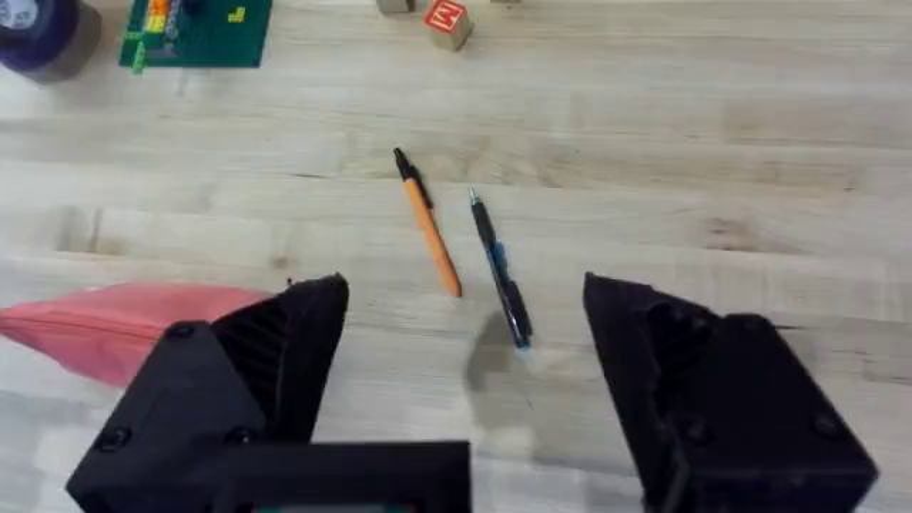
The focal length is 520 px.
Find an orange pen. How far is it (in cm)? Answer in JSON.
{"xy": [426, 227], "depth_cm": 45.1}
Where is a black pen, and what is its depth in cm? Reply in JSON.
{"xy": [498, 271], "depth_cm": 43.6}
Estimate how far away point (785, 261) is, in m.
0.407
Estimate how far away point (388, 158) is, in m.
0.479
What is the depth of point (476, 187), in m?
0.460
